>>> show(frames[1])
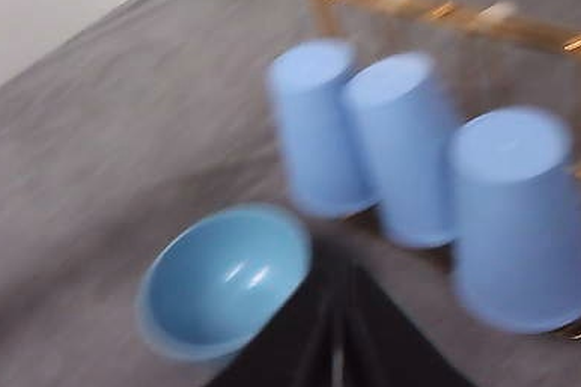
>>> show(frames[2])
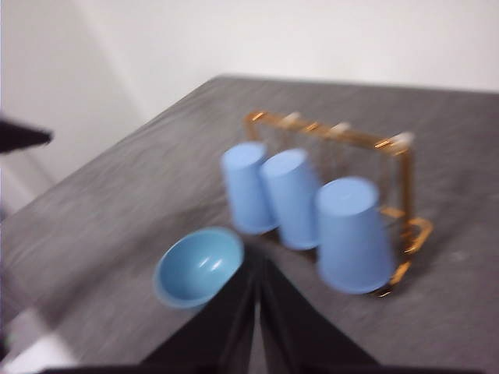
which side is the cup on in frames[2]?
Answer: right
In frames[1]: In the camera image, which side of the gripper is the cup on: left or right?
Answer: right
